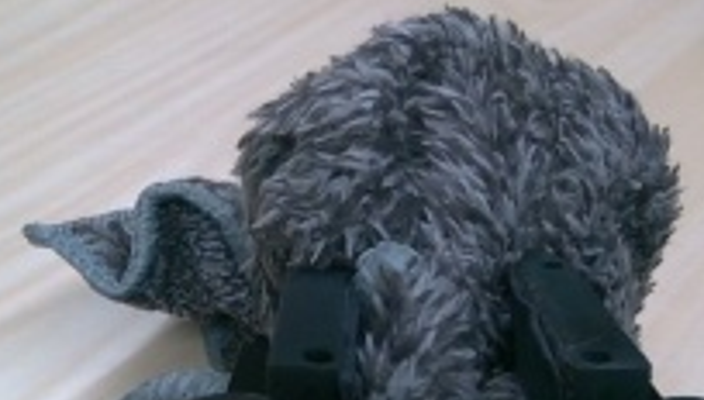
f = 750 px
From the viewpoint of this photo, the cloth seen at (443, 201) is 3.7 in away.
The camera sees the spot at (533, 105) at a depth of 4.2 in.
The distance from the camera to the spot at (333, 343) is 3.1 in.
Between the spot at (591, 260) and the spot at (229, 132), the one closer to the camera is the spot at (591, 260).
